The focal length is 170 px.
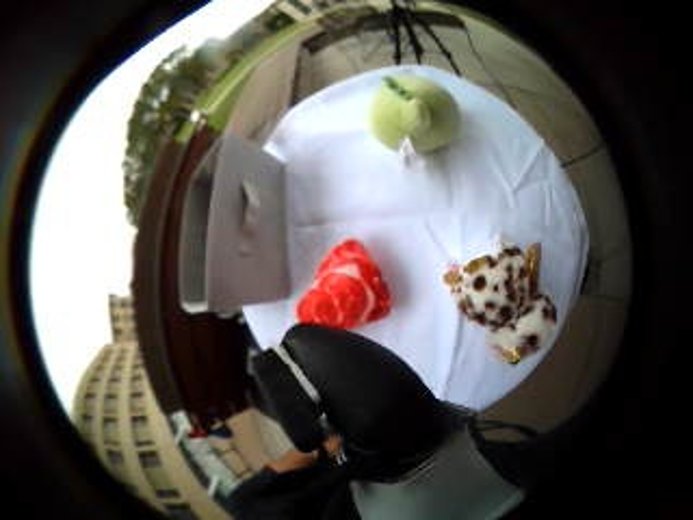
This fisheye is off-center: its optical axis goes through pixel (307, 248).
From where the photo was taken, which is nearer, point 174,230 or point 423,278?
point 423,278

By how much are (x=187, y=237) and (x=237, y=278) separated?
257mm

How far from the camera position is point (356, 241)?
201mm

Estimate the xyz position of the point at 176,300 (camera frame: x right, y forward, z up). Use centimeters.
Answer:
(-79.2, 82.0, -31.0)

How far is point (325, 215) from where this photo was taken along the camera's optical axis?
0.27m

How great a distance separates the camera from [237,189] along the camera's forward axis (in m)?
0.26

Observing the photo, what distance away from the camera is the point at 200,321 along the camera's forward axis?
2.922 ft

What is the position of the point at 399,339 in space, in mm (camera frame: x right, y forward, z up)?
(117, 182, -116)

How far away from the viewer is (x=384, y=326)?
0.20 meters

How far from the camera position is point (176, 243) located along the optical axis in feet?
2.88

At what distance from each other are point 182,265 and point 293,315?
304mm

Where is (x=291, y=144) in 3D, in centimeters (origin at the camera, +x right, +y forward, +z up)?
(-3.7, 33.5, 23.4)

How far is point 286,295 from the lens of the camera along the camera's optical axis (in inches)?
12.21

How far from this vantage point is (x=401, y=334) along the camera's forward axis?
0.18m

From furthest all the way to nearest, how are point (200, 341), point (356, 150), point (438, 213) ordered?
point (200, 341), point (356, 150), point (438, 213)

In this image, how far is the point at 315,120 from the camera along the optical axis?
30.0 cm

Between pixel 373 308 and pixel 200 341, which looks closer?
pixel 373 308

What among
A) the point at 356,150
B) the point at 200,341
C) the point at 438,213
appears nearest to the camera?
the point at 438,213

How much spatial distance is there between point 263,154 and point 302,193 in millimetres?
125

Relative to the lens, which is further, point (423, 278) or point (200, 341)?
point (200, 341)

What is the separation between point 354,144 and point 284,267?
0.25 meters

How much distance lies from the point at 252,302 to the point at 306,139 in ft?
1.08

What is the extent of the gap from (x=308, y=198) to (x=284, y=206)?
0.06 metres
